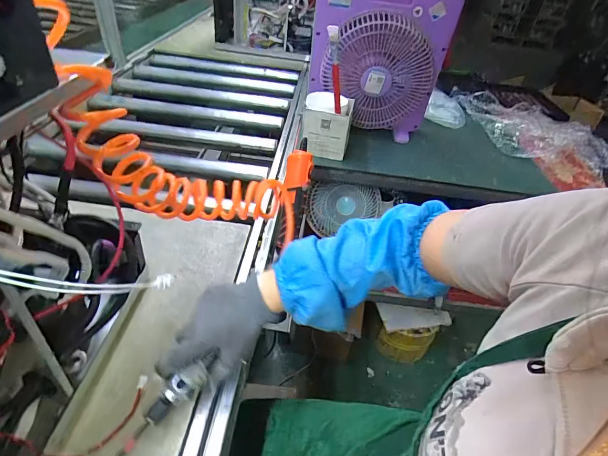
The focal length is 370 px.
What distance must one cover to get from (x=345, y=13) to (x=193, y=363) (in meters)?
0.787

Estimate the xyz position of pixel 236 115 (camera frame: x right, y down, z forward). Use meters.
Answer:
(-0.201, -0.333, 1.092)

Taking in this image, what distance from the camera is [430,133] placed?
102.8 cm

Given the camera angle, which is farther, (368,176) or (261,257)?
(368,176)

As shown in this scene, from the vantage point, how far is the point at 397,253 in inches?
15.31

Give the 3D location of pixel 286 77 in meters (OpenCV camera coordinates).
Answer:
(-0.065, -0.574, 1.409)

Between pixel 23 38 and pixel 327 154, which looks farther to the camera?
pixel 327 154

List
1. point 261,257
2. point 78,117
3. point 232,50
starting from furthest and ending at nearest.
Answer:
1. point 232,50
2. point 261,257
3. point 78,117

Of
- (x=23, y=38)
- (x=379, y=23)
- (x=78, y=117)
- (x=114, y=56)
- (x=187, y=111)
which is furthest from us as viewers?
(x=114, y=56)

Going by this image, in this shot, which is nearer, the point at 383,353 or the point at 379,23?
the point at 379,23

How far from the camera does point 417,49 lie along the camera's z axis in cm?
83.9

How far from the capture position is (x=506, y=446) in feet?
0.696

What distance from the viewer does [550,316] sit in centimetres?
23.1

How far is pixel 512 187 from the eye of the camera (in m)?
0.885

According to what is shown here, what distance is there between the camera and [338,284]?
41.5cm

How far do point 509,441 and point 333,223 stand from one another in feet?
2.746

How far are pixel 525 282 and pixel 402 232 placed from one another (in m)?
0.144

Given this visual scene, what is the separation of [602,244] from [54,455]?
20.14 inches

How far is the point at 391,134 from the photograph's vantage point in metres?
0.981

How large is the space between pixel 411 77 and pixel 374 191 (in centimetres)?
29.7

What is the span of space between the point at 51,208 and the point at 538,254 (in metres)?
0.470

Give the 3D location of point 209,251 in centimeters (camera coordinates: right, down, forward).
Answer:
(-16.5, 4.2, 64.4)

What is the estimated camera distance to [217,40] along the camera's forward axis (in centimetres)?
144.8
